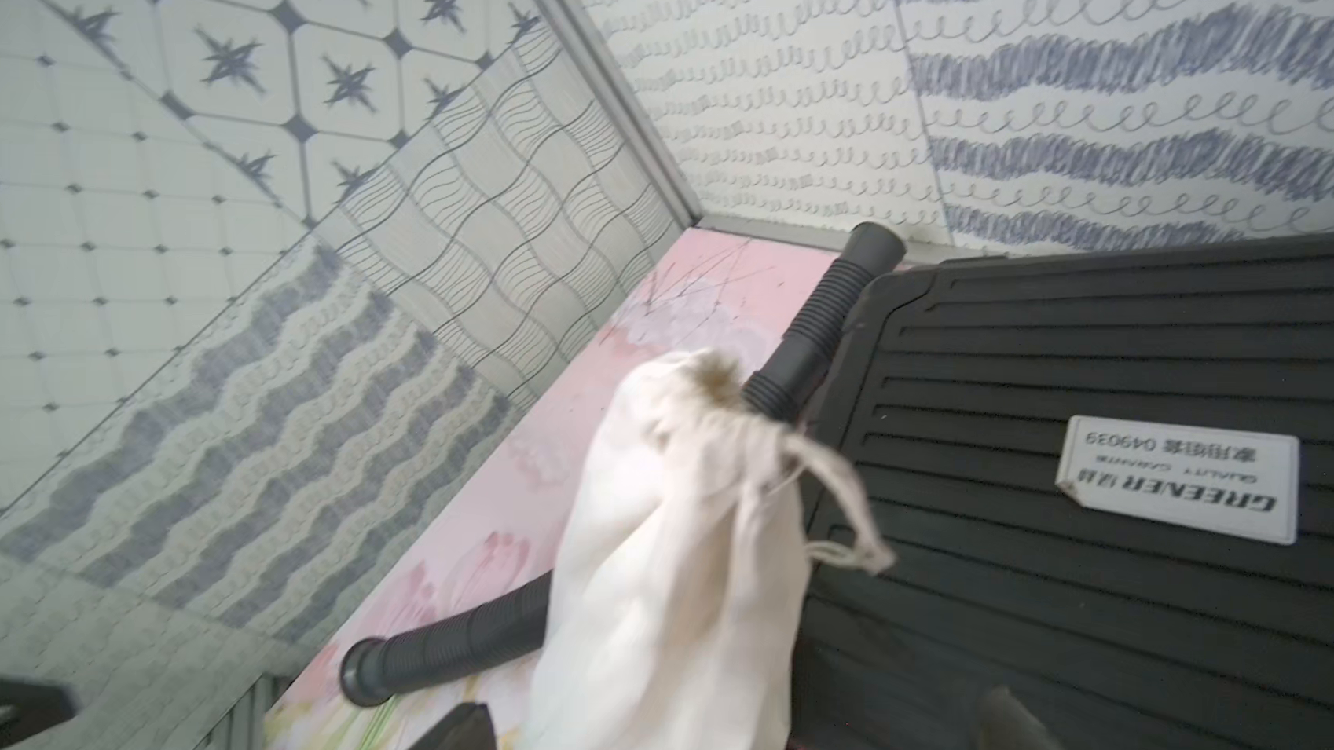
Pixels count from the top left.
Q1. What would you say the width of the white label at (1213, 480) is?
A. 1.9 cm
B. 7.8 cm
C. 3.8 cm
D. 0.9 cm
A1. C.

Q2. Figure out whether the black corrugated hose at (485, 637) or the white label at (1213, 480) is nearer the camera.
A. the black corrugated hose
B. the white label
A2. B.

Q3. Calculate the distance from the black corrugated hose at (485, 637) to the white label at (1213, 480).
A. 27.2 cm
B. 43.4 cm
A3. B.

